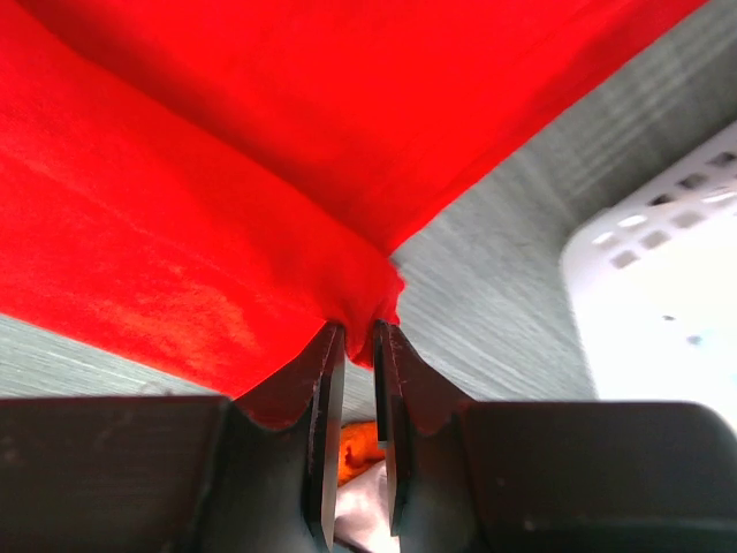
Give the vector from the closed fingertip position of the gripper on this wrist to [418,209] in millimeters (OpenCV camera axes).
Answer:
(20, -42, 10)

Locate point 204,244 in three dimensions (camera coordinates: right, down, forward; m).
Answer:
(-0.054, -0.010, 0.147)

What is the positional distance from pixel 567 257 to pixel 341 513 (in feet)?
0.542

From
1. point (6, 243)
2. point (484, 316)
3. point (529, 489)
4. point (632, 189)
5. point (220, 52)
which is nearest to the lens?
point (529, 489)

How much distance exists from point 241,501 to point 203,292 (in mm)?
132

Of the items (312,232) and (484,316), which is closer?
(312,232)

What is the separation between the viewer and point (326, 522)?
3.32 inches

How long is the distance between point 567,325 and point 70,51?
0.223 metres

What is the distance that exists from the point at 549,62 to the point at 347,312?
0.104 m

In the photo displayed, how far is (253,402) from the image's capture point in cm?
7.9

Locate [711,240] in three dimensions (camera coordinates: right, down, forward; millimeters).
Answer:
(106, -11, 138)

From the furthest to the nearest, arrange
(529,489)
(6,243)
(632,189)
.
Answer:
1. (632,189)
2. (6,243)
3. (529,489)

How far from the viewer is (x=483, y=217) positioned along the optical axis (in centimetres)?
16.9

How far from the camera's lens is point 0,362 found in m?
0.174

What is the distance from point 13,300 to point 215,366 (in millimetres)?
74

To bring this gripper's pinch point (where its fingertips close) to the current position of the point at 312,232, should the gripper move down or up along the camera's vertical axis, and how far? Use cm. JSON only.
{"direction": "up", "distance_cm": 3.3}

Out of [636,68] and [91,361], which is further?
[91,361]

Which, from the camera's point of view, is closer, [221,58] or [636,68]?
[221,58]

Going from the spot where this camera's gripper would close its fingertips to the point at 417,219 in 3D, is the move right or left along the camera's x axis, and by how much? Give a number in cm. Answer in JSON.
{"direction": "right", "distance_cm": 2.0}

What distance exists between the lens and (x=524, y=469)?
3.1cm

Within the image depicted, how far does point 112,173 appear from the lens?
12.8 centimetres

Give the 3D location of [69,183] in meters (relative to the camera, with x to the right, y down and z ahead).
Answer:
(-0.088, -0.027, 0.130)

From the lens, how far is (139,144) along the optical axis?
4.89 inches

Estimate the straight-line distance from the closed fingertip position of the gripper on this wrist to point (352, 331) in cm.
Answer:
2.1

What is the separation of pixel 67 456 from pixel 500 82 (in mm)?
138

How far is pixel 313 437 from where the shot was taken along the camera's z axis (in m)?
0.067

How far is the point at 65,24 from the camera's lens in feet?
0.351
